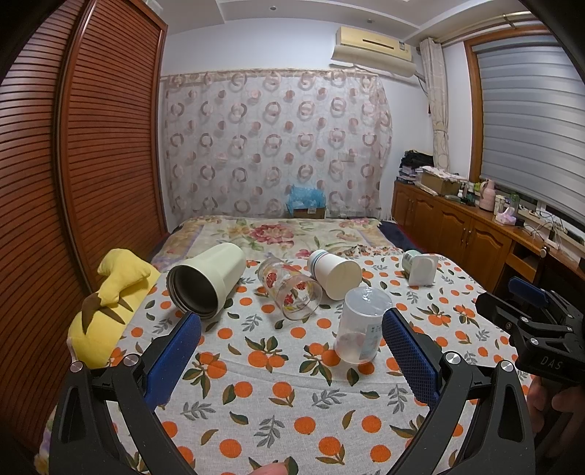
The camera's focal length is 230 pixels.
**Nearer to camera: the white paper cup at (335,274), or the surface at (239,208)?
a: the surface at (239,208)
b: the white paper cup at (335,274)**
b

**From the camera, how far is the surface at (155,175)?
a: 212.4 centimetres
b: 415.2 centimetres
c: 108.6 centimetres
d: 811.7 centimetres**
c

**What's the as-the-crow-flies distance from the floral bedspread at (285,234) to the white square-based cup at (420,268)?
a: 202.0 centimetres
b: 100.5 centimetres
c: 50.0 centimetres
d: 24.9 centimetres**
b

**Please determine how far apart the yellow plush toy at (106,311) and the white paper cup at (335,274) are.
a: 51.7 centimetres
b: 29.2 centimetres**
a

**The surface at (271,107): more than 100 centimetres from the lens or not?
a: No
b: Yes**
b

